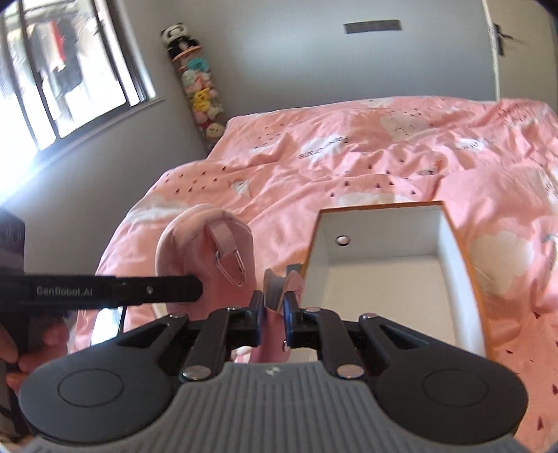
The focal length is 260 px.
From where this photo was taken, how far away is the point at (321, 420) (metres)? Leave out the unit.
0.043
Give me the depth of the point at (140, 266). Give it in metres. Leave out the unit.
0.445
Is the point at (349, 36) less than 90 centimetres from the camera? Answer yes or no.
No.
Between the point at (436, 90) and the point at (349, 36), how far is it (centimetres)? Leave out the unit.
79.2
